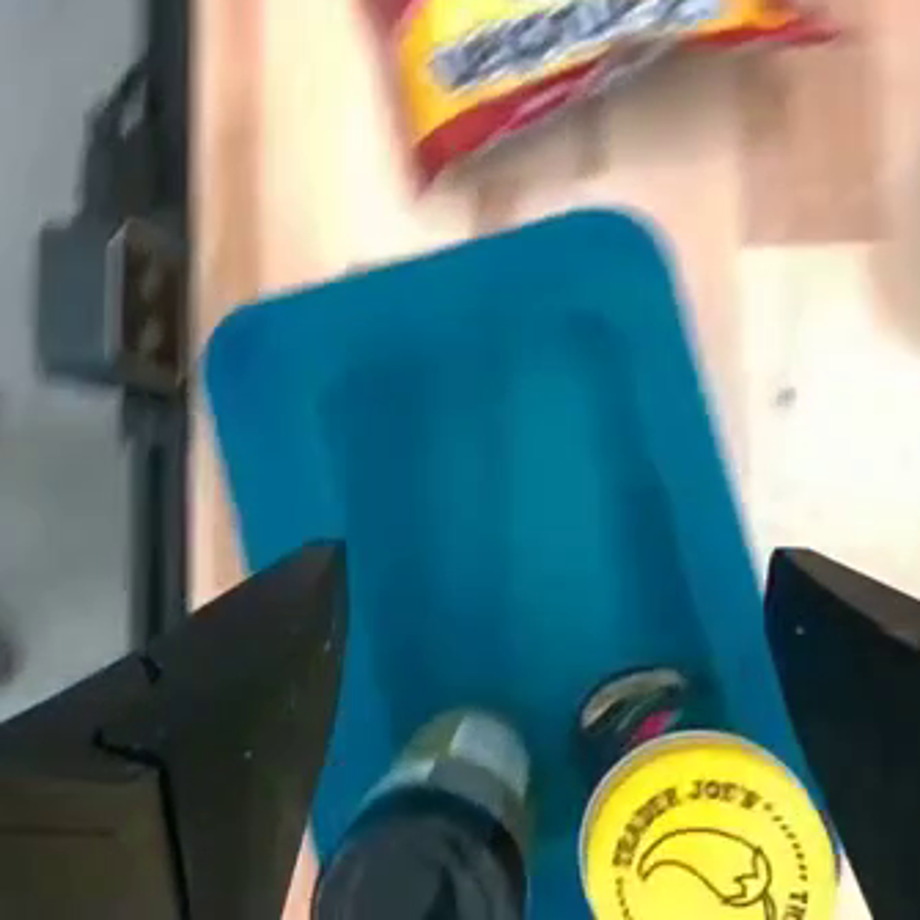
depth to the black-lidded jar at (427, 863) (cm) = 18.3
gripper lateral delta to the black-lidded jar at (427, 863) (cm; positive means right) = -2.1
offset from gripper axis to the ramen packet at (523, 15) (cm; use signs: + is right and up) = [0.1, 7.7]
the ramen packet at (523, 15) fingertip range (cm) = 19.8
